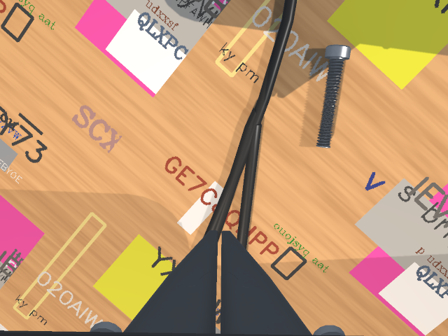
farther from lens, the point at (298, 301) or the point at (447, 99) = point at (298, 301)
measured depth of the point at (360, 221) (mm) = 147
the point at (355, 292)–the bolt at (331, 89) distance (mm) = 90
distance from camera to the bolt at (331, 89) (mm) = 132
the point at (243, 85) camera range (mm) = 143
